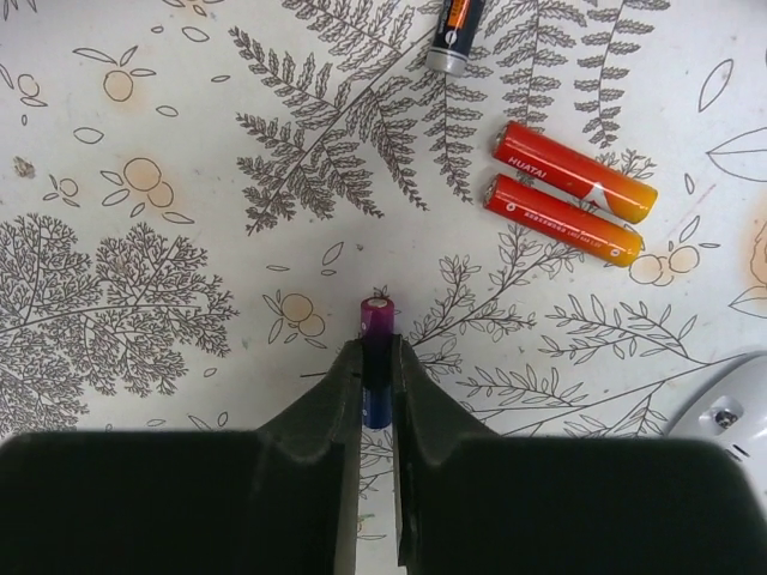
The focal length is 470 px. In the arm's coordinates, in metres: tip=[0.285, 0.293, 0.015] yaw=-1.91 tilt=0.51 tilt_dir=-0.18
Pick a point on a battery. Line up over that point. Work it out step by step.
Battery: at (378, 324)
Going straight down, the gripper lands at: (379, 353)
Gap right in the picture ≈ 0.000 m
Gap up in the picture ≈ 0.012 m
Picture right, in the arm's axes = (cos(yaw), sin(yaw)) = (cos(-1.91), sin(-1.91)) = (-0.333, -0.943)
Picture up, in the arm's axes = (-sin(yaw), cos(yaw)) = (0.943, -0.333)
Move = gap right × picture right + gap up × picture up = 0.000 × (-0.333, -0.943) + 0.012 × (0.943, -0.333) = (0.011, -0.004) m
New position = tip + move = (0.285, 0.293) + (0.011, -0.004) = (0.296, 0.289) m
Distance to move = √(0.011² + (-0.004)²) = 0.012 m
Already lined up (within 0.02 m)? 0.012 < 0.02, so yes
